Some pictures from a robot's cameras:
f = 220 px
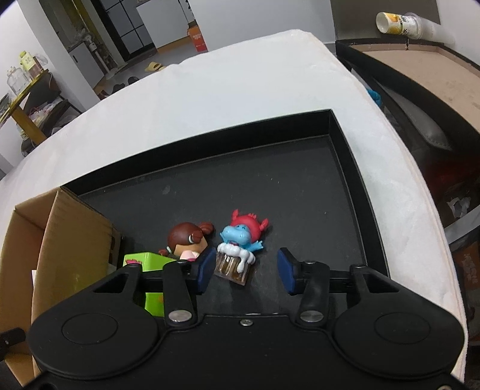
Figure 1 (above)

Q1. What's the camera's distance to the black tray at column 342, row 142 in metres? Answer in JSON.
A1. {"estimate_m": 0.185}

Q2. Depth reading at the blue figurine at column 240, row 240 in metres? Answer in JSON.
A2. {"estimate_m": 0.168}

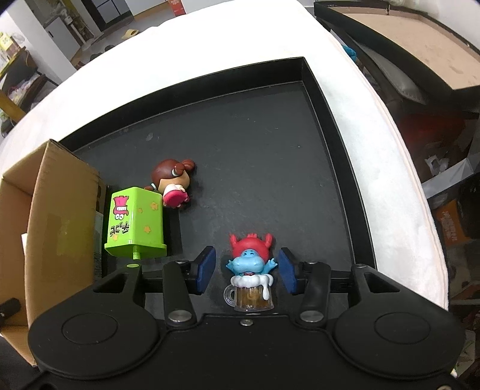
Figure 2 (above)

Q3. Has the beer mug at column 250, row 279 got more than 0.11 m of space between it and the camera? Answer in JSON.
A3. {"estimate": true}

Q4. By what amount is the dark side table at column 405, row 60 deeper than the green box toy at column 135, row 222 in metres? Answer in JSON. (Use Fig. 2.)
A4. {"estimate_m": 0.057}

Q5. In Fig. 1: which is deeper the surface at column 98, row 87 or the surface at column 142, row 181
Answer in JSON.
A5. {"estimate": "surface at column 98, row 87"}

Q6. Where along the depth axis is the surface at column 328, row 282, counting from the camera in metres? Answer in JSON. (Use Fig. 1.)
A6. {"estimate_m": 0.076}

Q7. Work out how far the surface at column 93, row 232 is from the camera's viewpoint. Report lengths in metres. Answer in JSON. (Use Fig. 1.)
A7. {"estimate_m": 0.179}

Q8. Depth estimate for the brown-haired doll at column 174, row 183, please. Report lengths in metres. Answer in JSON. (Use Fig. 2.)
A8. {"estimate_m": 0.187}

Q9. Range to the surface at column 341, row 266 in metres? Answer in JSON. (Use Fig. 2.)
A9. {"estimate_m": 0.160}

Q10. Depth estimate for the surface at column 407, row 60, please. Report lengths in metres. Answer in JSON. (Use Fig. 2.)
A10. {"estimate_m": 0.209}

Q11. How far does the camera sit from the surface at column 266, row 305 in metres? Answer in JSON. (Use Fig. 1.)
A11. {"estimate_m": 0.160}

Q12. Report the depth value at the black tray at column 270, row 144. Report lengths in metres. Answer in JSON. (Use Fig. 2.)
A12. {"estimate_m": 0.206}

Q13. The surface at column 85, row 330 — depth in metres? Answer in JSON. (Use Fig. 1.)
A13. {"estimate_m": 0.042}

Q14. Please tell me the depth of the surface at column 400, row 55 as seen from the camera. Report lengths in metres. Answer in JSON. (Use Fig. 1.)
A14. {"estimate_m": 0.340}

